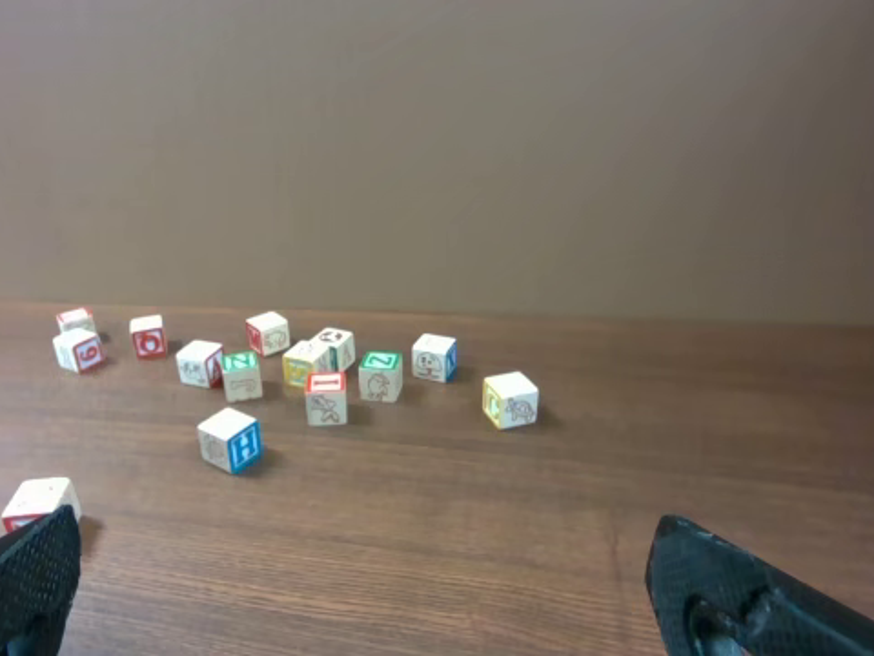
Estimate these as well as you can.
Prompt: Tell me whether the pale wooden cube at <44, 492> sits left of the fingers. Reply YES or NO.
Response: YES.

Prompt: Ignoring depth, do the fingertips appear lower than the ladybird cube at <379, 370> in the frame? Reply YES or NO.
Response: YES.

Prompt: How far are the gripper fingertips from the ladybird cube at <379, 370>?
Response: 0.380 m.

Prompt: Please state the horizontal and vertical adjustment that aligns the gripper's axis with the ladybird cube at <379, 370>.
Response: Right: 0.010 m / down: 0.158 m.

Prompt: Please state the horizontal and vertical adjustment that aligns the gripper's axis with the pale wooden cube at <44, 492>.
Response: Left: 0.190 m / down: 0.162 m.

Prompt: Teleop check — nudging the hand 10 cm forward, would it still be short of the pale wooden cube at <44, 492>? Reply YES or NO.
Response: YES.

